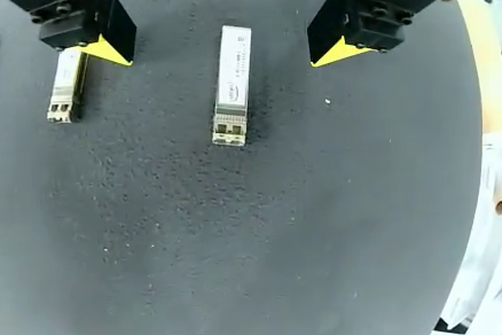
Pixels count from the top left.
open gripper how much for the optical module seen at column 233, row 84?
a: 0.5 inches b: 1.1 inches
a
